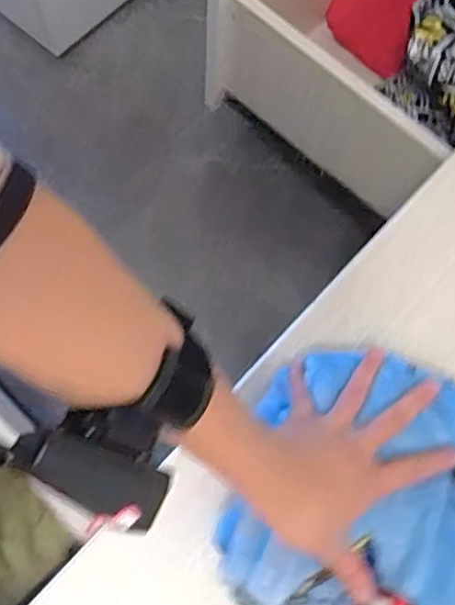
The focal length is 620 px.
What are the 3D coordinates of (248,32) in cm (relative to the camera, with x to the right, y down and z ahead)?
(2.7, -34.6, 76.6)

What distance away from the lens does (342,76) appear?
2.392 feet

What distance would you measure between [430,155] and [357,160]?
0.134m

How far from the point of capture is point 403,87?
0.814 metres

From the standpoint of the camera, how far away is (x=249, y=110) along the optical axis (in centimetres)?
91.1

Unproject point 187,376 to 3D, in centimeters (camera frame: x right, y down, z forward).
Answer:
(-1.9, 3.4, 30.0)

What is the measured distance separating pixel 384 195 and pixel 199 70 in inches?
17.72

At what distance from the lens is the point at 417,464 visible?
0.433 m

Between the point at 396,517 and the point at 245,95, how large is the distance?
2.096 feet

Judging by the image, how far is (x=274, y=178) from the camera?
1035mm

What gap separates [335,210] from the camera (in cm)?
100.0

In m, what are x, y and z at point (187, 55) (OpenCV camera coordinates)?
(-0.071, -0.449, 1.092)

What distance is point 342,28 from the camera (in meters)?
0.990

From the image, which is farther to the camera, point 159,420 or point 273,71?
point 273,71

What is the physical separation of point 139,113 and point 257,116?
0.293 m

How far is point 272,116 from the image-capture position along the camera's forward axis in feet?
2.885

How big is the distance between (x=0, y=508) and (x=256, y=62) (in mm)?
611

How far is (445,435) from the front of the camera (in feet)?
1.461

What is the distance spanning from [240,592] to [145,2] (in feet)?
3.376
